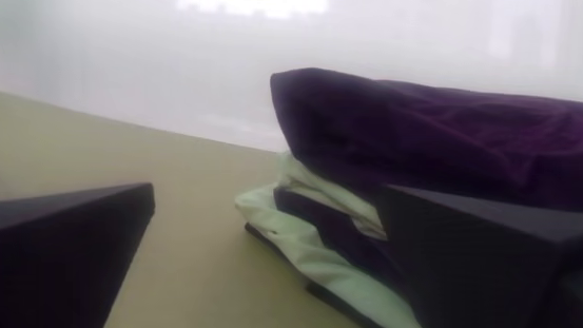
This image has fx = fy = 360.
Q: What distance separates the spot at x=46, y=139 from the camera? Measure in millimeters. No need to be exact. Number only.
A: 468
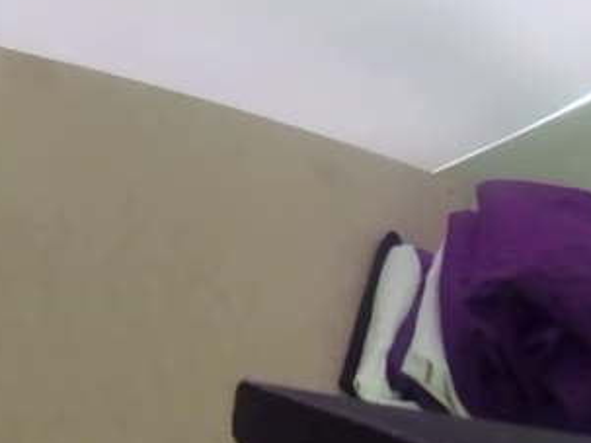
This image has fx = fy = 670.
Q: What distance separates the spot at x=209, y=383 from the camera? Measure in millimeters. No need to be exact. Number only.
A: 448
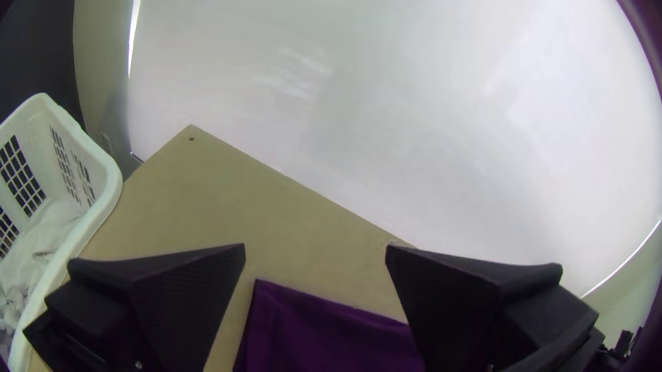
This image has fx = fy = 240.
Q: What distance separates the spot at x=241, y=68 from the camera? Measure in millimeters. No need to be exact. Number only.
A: 363
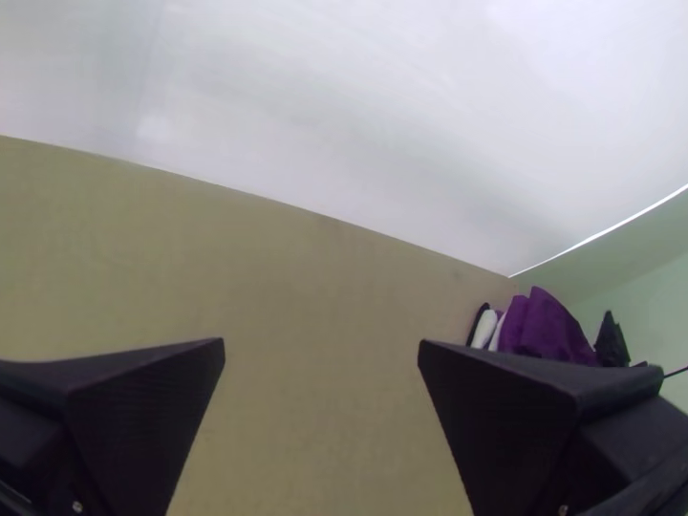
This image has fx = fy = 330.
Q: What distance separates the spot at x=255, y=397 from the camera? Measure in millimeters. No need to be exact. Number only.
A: 339
